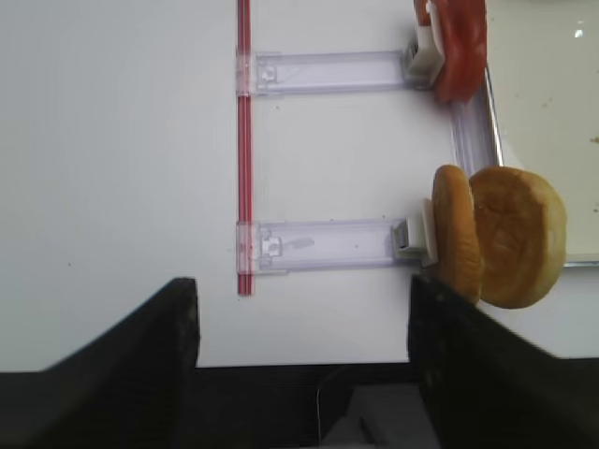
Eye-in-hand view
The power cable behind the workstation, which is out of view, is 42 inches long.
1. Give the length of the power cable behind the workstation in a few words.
42 inches
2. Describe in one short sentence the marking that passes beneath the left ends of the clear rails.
It is a narrow, straight red stripe.
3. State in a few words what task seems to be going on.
Handling bun-like food pieces
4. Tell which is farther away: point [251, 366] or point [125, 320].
point [251, 366]
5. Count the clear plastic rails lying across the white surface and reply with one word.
Two
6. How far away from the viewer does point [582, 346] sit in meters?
0.320 meters
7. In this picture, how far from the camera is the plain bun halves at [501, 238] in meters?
0.283 meters
